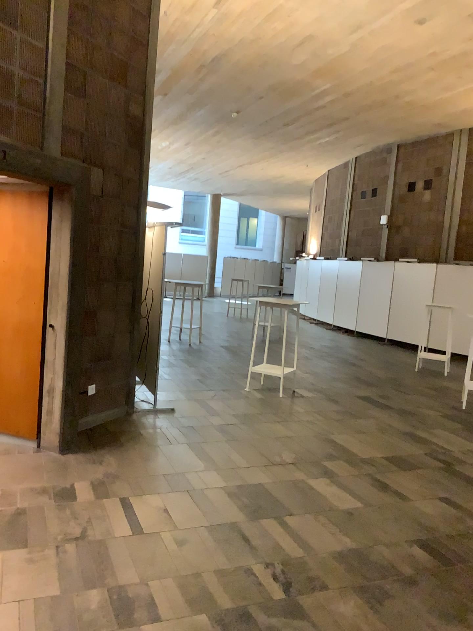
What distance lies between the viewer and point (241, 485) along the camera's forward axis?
3.75 metres

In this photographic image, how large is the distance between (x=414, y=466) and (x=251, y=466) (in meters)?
1.40

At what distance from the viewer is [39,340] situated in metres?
4.19

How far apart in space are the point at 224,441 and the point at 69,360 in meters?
1.52

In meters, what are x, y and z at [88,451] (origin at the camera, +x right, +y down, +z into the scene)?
(-1.17, 1.14, 4.20)

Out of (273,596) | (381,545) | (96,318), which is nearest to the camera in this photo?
(273,596)

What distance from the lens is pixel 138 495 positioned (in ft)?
11.4

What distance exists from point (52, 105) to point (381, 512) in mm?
3801

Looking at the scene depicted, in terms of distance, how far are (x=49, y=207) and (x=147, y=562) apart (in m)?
2.69

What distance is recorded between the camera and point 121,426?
4.88 meters

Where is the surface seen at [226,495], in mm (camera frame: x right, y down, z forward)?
(-60, 1265, 3566)

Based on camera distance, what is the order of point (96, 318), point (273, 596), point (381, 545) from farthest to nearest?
point (96, 318) → point (381, 545) → point (273, 596)

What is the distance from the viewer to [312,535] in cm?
313

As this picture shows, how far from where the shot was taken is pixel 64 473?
373cm

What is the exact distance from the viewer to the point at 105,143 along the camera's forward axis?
468 cm

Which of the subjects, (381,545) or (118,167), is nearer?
(381,545)

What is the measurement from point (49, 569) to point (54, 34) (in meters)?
3.67

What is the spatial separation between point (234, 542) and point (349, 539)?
0.70 m

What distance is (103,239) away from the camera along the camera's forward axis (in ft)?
15.6

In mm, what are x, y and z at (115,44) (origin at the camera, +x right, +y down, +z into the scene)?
(-1048, -2311, 4609)

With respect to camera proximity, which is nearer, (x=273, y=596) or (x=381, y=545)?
(x=273, y=596)

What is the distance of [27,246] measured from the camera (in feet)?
13.7

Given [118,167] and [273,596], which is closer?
[273,596]
